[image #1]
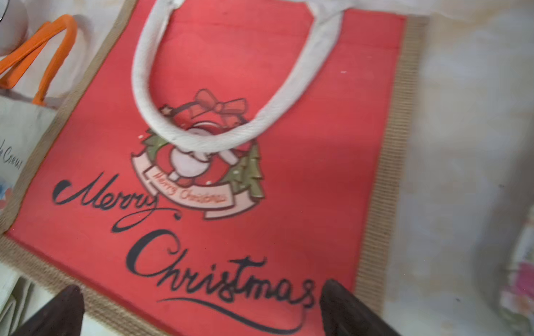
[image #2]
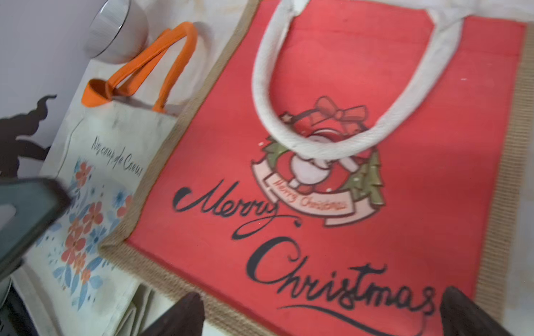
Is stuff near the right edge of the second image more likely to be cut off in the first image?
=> No
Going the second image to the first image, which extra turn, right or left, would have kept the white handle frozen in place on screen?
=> Left
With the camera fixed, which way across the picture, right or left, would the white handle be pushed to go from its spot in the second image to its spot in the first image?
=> Left
